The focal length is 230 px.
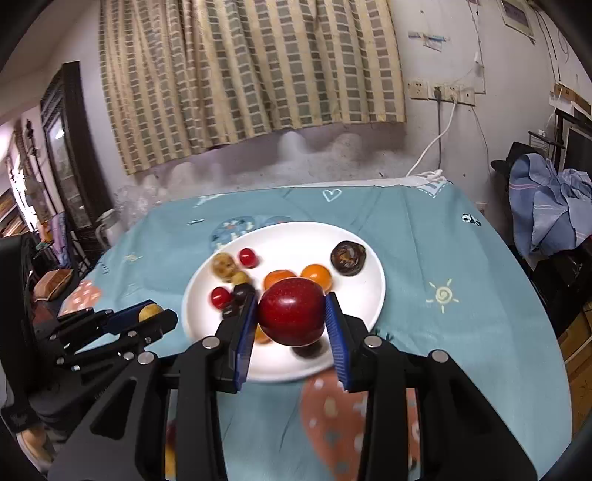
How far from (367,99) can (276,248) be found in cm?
68.8

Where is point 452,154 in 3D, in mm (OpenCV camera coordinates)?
(731, -399, 800)

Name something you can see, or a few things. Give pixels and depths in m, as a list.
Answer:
- red plum (291, 312): 0.107 m

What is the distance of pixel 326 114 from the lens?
2.585 ft

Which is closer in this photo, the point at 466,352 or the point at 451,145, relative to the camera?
the point at 466,352

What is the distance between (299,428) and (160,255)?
0.420 m

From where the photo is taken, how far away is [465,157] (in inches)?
30.97

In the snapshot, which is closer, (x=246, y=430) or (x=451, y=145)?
(x=246, y=430)

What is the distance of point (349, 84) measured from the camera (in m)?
0.622

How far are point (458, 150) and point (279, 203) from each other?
0.903m

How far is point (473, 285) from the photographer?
22.0cm

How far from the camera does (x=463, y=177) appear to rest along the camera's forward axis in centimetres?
84.4

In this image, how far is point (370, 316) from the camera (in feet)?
0.699

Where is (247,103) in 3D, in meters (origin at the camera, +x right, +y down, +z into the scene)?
(-0.176, -0.528, 0.743)

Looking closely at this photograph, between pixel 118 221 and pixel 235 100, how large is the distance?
767 mm

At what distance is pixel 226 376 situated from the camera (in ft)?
0.196

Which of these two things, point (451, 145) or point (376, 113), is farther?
point (451, 145)

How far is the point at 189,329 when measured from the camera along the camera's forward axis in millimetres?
231
